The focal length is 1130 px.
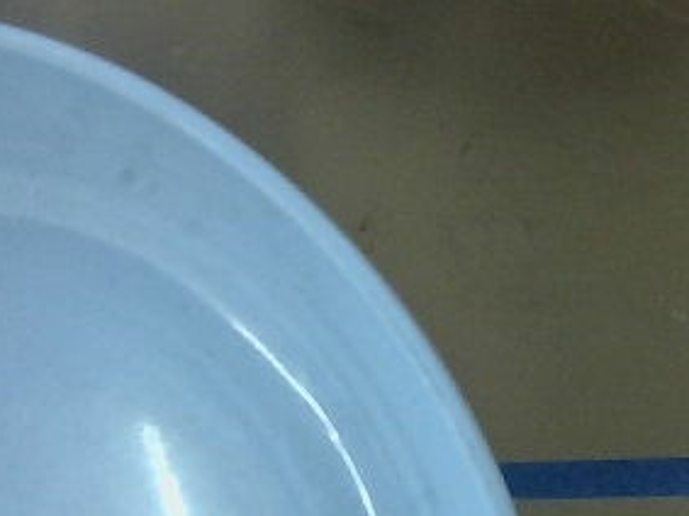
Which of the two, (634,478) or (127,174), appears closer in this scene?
(127,174)

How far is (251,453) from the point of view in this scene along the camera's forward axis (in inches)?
6.94

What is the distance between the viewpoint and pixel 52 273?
0.579 ft

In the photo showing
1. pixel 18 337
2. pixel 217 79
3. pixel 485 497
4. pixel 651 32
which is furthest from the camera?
pixel 217 79

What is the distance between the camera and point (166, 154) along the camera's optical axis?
166 millimetres

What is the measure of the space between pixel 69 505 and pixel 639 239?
0.143 meters

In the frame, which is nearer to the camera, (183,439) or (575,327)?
(183,439)

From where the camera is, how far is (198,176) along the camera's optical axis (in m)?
0.165

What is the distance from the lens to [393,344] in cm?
16.3

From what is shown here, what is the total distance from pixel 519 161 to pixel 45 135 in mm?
128

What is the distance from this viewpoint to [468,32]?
0.870ft

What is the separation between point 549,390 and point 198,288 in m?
0.125

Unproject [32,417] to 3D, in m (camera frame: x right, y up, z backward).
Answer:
(-0.049, -0.025, -0.182)

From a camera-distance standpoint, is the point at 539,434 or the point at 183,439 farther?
the point at 539,434

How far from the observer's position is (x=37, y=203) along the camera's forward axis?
174 mm

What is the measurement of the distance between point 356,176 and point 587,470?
0.092m

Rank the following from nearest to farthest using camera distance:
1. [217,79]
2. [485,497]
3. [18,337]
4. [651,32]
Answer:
[485,497]
[18,337]
[651,32]
[217,79]

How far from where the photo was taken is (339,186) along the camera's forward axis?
27.9cm

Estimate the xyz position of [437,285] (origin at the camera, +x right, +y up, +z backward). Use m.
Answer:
(0.023, -0.007, -0.275)

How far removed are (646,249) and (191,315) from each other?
0.128m

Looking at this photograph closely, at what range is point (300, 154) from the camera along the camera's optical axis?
280mm

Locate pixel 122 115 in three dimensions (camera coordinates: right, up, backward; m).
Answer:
(-0.031, 0.020, -0.167)

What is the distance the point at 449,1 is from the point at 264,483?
13.5cm
